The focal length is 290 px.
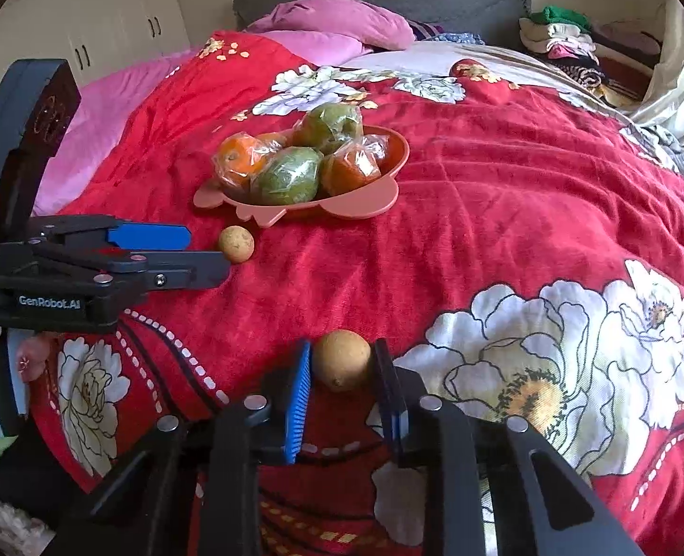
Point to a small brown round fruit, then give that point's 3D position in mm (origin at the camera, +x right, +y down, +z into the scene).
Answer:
(236, 244), at (-62, -20, 162)

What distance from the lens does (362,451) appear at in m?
0.092

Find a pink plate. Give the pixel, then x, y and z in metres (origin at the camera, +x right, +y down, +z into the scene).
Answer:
(369, 201), at (0.015, -0.043, 0.159)

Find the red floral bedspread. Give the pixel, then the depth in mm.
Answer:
(511, 191), 157 mm

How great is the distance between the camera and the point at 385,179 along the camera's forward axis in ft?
0.557

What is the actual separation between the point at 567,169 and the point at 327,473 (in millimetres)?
249

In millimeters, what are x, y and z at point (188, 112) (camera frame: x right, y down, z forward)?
(-254, -272, 373)

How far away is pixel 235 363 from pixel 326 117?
6.48 inches

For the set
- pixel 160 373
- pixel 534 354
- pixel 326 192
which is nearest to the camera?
pixel 534 354

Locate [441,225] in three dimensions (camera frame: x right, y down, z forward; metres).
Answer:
(0.053, -0.028, 0.147)

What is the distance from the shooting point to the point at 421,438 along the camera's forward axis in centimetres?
6.8

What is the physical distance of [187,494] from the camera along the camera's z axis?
5.2 cm

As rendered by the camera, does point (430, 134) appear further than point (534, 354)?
Yes

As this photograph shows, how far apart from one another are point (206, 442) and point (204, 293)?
0.106 meters

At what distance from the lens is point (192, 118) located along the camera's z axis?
38.0 cm

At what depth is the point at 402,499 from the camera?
0.076 meters

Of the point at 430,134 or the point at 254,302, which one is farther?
the point at 430,134

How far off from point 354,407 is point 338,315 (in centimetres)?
4.3

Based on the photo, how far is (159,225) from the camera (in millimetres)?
169

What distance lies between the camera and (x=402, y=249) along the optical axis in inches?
5.72
